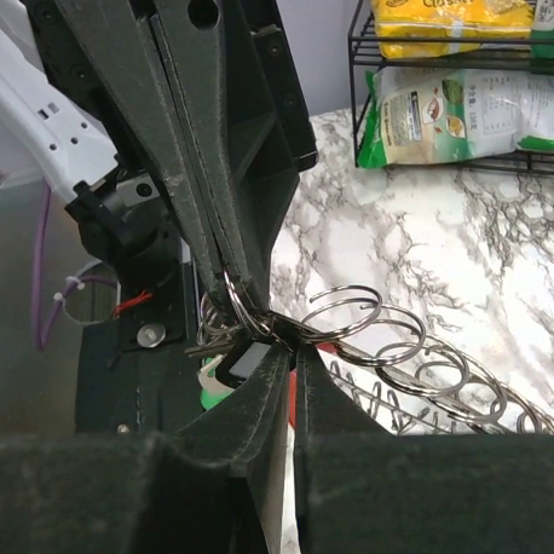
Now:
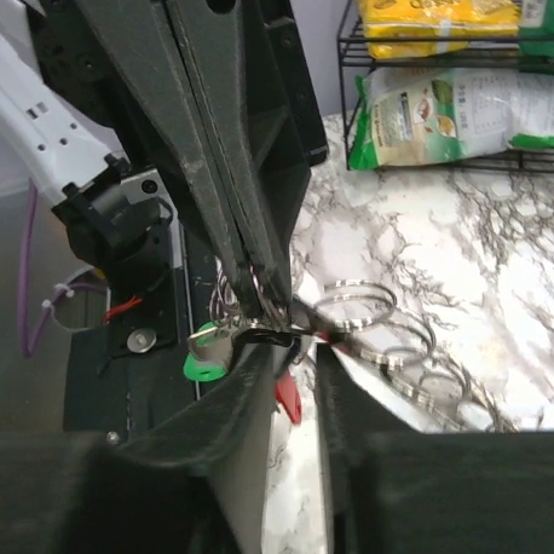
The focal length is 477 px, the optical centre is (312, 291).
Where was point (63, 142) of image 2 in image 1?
[74, 141]
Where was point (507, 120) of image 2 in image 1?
[517, 122]
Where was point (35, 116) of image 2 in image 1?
[46, 116]
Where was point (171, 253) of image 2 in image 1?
[180, 248]
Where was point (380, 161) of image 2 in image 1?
[389, 160]
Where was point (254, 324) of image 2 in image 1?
moved
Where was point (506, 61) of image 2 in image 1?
[517, 62]
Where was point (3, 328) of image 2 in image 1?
[15, 319]
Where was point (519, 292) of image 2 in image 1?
[523, 295]
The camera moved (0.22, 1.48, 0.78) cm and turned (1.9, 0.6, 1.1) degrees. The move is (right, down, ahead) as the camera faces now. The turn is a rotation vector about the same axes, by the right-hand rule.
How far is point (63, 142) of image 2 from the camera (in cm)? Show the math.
Match in image 1: (74, 141)
Lens distortion: small
Corrected for the turn = (74, 141) rotated by (-1.9, -0.6, -1.1) degrees = (67, 162)
Parallax in y = 162 - 142 = 20 px
Pixels from centre = 162 - 291 = -129 px
Depth = (focal length × move down - pixels from centre × move ahead) / parallax = (477 × 1.48 - (-129) × 0.78) / 20 = (705.96 - (-100.62)) / 20 = 806.58 / 20 = 40.3 cm
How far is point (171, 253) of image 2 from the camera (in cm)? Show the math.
Match in image 1: (180, 248)
Lens distortion: small
Corrected for the turn = (180, 248) rotated by (-1.9, -0.6, -1.1) degrees = (174, 266)
Parallax in y = 266 - 253 = 13 px
Pixels from centre = 266 - 291 = -25 px
Depth = (focal length × move down - pixels from centre × move ahead) / parallax = (477 × 1.48 - (-25) × 0.78) / 13 = (705.96 - (-19.5)) / 13 = 725.46 / 13 = 55.8 cm
